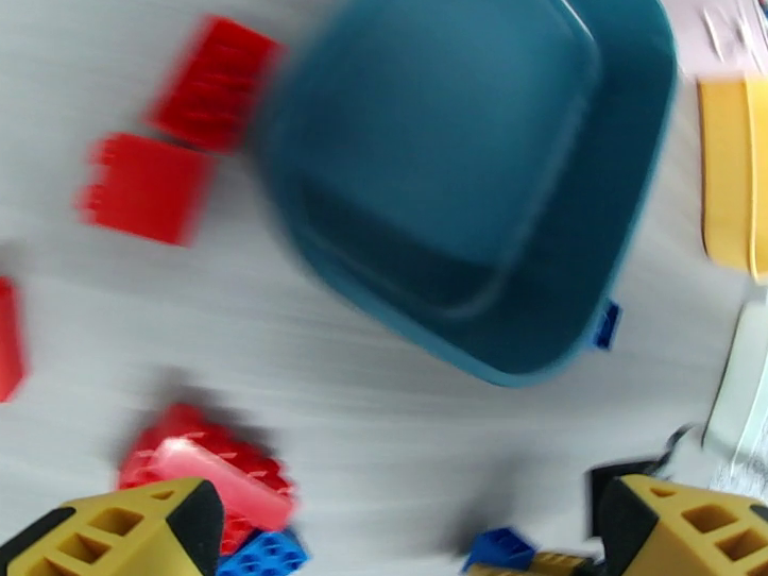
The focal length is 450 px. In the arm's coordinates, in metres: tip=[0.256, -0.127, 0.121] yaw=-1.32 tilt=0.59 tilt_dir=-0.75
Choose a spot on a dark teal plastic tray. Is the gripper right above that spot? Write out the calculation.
Dark teal plastic tray: at (458, 145)
Where the gripper would land: (270, 372)
Offset right in the picture ≈ 0.093 m
Offset up in the picture ≈ 0.103 m
Picture right, in the arm's axes = (cos(yaw), sin(yaw)) = (cos(-1.32), sin(-1.32)) = (0.248, -0.969)
Picture up, in the arm's axes = (-sin(yaw), cos(yaw)) = (0.969, 0.248)
Move = offset right × picture right + offset up × picture up = 0.093 × (0.248, -0.969) + 0.103 × (0.969, 0.248) = (0.123, -0.065) m
Target = tip + move = (0.256, -0.127) + (0.123, -0.065) = (0.379, -0.192) m
Length of the move = √(0.123² + (-0.065)²) = 0.139 m
Lined up (within 0.02 m)? 0.139 ≥ 0.02, so no
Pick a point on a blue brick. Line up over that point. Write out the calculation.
Blue brick: at (267, 558)
Where the gripper would land: (270, 372)
Offset right in the picture ≈ -0.017 m
Offset up in the picture ≈ -0.090 m
Picture right, in the arm's axes = (cos(yaw), sin(yaw)) = (cos(-1.32), sin(-1.32)) = (0.248, -0.969)
Picture up, in the arm's axes = (-sin(yaw), cos(yaw)) = (0.969, 0.248)
Move = offset right × picture right + offset up × picture up = -0.017 × (0.248, -0.969) + (-0.090) × (0.969, 0.248) = (-0.091, -0.006) m
Target = tip + move = (0.256, -0.127) + (-0.091, -0.006) = (0.165, -0.133) m
Length of the move = √((-0.091)² + (-0.006)²) = 0.091 m
Lined up before moving (within 0.02 m)? 0.091 ≥ 0.02, so no
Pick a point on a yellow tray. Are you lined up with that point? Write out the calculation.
Yellow tray: at (738, 109)
Where the gripper would land: (270, 372)
Offset right in the picture ≈ 0.390 m
Offset up in the picture ≈ 0.193 m
Picture right, in the arm's axes = (cos(yaw), sin(yaw)) = (cos(-1.32), sin(-1.32)) = (0.248, -0.969)
Picture up, in the arm's axes = (-sin(yaw), cos(yaw)) = (0.969, 0.248)
Move = offset right × picture right + offset up × picture up = 0.390 × (0.248, -0.969) + 0.193 × (0.969, 0.248) = (0.284, -0.330) m
Target = tip + move = (0.256, -0.127) + (0.284, -0.330) = (0.540, -0.457) m
Length of the move = √(0.284² + (-0.330)²) = 0.435 m
Lined up (within 0.02 m)? 0.435 ≥ 0.02, so no
